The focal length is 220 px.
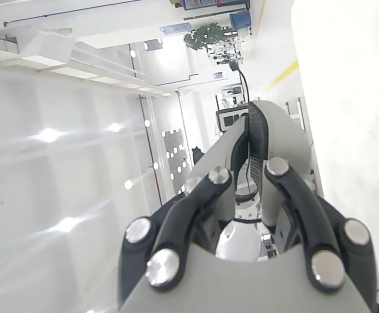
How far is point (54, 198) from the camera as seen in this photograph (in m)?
4.78

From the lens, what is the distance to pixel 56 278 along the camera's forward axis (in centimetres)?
462.2

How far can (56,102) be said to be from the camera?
5.06 m

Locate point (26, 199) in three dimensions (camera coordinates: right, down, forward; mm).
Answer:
(-2421, 578, 4472)

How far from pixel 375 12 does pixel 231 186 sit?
308 mm

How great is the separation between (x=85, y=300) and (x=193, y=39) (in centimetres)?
552.2

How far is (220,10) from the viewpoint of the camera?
164.12 inches

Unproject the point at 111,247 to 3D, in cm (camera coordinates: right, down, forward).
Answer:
(-143.9, 174.3, 548.5)

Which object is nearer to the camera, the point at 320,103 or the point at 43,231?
the point at 320,103

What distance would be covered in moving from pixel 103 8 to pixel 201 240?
18.430 ft

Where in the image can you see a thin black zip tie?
[245, 82]

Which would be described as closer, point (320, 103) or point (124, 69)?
point (320, 103)

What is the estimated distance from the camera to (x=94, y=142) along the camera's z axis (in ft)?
18.18

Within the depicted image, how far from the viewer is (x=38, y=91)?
15.846 ft

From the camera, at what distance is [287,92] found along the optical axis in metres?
3.06

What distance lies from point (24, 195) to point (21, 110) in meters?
1.43

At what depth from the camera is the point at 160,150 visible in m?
7.10

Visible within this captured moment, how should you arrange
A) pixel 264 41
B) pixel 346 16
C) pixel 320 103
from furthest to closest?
pixel 264 41
pixel 320 103
pixel 346 16
